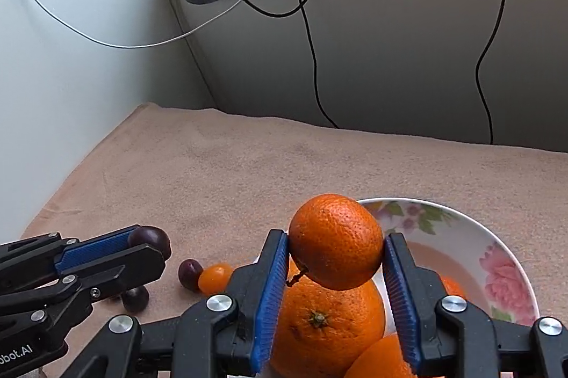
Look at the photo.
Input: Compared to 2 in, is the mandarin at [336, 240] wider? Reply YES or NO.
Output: NO
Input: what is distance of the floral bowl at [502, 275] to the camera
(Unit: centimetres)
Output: approximately 16.3 cm
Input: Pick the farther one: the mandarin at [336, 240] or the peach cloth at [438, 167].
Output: the peach cloth
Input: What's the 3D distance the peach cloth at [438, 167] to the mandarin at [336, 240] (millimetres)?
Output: approximately 182 mm
